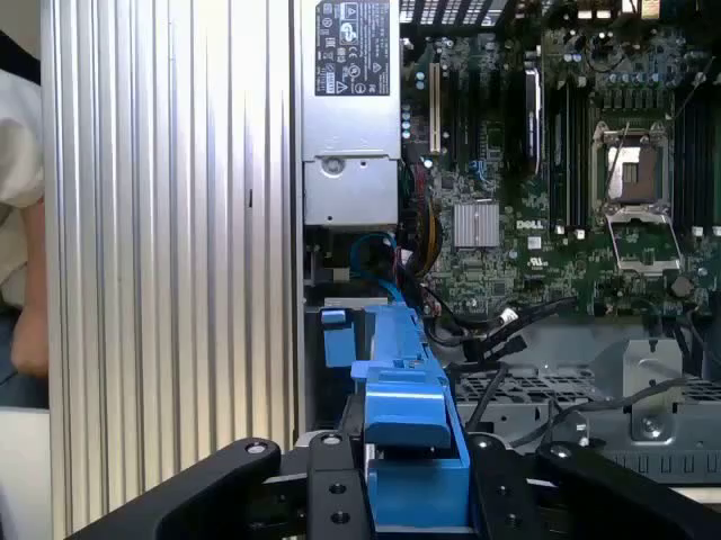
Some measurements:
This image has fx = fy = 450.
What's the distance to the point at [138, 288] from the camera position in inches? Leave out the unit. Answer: 18.7
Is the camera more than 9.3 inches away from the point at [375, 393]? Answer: No.
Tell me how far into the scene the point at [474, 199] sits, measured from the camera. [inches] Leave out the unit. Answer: 17.3
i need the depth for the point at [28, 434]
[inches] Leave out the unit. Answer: 23.1
